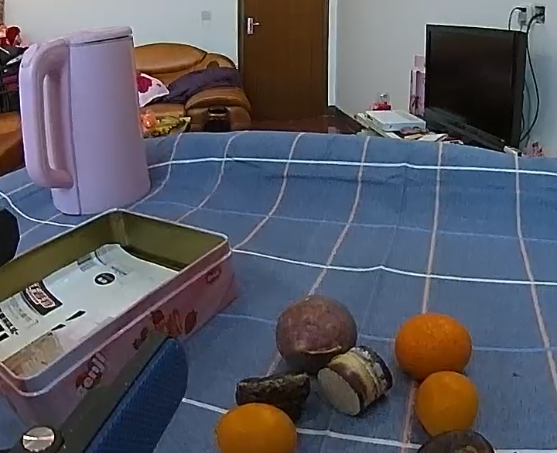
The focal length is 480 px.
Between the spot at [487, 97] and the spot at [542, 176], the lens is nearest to the spot at [542, 176].
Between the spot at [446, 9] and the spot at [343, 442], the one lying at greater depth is the spot at [446, 9].
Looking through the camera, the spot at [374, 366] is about 25.0 cm away.
